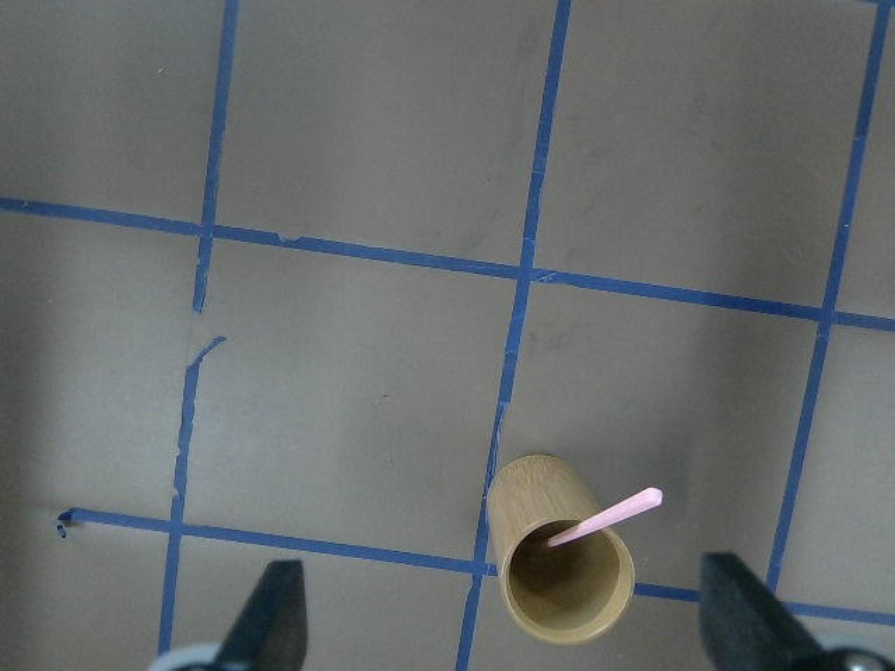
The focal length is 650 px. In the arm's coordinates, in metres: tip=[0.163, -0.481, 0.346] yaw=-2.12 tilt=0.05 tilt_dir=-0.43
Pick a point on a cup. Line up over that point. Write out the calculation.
Cup: at (567, 593)
Going straight down, the gripper lands at: (469, 389)
Gap right in the picture ~ 0.063 m
Gap up in the picture ~ -0.132 m
Picture right, in the arm's axes = (cos(yaw), sin(yaw)) = (cos(-2.12), sin(-2.12)) = (-0.522, -0.853)
Picture up, in the arm's axes = (-sin(yaw), cos(yaw)) = (0.853, -0.522)
Move = gap right * picture right + gap up * picture up = 0.063 * (-0.522, -0.853) + (-0.132) * (0.853, -0.522) = (-0.145, 0.015) m
Target = tip + move = (0.163, -0.481) + (-0.145, 0.015) = (0.018, -0.466) m
Distance to move = sqrt((-0.145)**2 + 0.015**2) = 0.146 m
Lined up before moving (within 0.02 m)? 0.146 >= 0.02, so no
